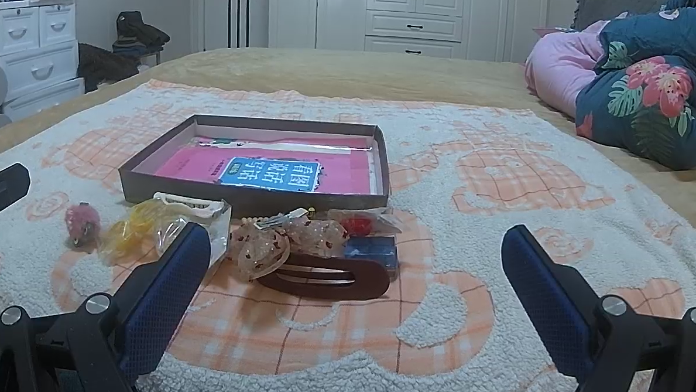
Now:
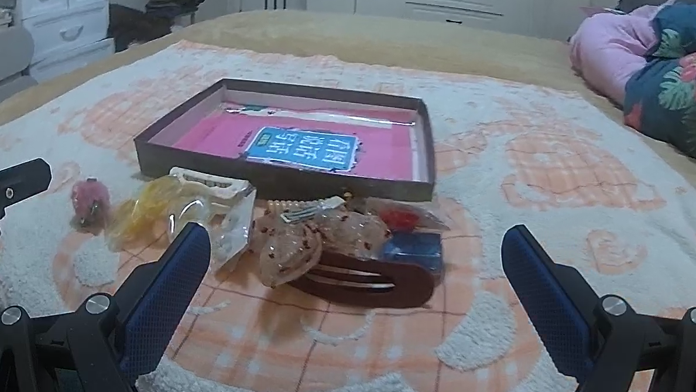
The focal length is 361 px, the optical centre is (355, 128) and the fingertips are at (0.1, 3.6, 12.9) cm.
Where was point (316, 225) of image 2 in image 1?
[284, 230]
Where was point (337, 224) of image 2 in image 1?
[302, 229]
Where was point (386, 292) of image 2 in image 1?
[348, 286]
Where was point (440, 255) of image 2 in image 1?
[394, 254]
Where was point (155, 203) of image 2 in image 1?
[143, 221]
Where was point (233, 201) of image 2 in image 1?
[211, 218]
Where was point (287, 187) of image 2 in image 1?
[258, 206]
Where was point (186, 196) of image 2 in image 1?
[169, 215]
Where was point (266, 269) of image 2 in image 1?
[244, 267]
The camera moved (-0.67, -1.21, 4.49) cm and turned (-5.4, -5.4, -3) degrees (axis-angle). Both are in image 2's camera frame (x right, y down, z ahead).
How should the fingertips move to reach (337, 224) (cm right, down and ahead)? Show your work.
Same point in image 1: (302, 229)
Lens distortion: small
Corrected for the turn = (302, 229) rotated by (5.4, 5.4, 3) degrees = (333, 190)
Parallax in y = 190 - 224 = -34 px
Pixels from centre = 190 - 128 = 62 px
Depth = (focal length · move down - pixels from centre · move ahead) / parallax = (361 · (-1.21) - 62 · 4.49) / (-34) = (-436.81 - 278.38) / (-34) = -715.19 / (-34) = 21.0 cm
Right of the camera = (x - centre x) · depth / focal length = (337 - 355) · 21.0 / 361 = -1.0 cm
Down from the camera = (y - centre y) · depth / focal length = (224 - 128) · 21.0 / 361 = 5.6 cm
Offset = (right, down, depth) - fingertips = (-1.0, 5.6, 21.0) - (0.1, 3.6, 12.9) = (-1.1, 2.0, 8.1) cm
Between the fingers? no
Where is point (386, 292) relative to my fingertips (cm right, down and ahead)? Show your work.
Same point in image 1: (348, 286)
Lens distortion: small
Corrected for the turn = (348, 286) rotated by (5.4, 5.4, 3) degrees = (375, 247)
Parallax in y = 247 - 292 = -45 px
Pixels from centre = 247 - 128 = 119 px
Depth = (focal length · move down - pixels from centre · move ahead) / parallax = (361 · (-1.21) - 119 · 4.49) / (-45) = (-436.81 - 534.31) / (-45) = -971.12 / (-45) = 21.6 cm
Right of the camera ≈ 2.0 cm
Down from the camera ≈ 10.6 cm
Offset = (right, down, depth) - fingertips = (2.0, 10.6, 21.6) - (0.1, 3.6, 12.9) = (1.9, 7.0, 8.7) cm
Between the fingers? no
